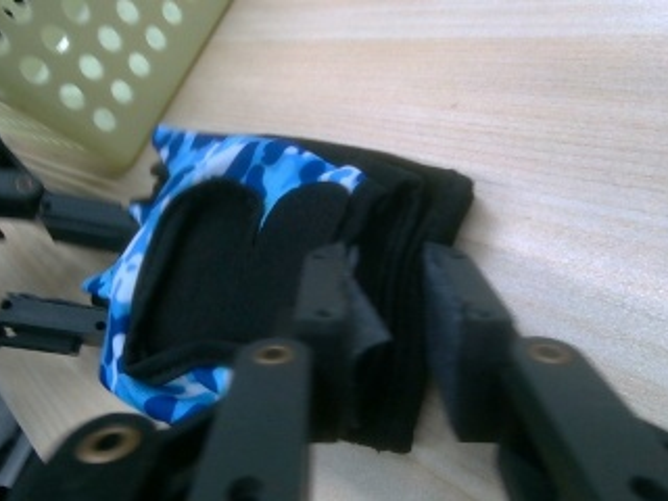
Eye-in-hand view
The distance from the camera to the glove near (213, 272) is 0.119 metres.
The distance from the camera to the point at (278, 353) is 0.068 metres.
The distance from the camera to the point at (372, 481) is 0.103 metres.
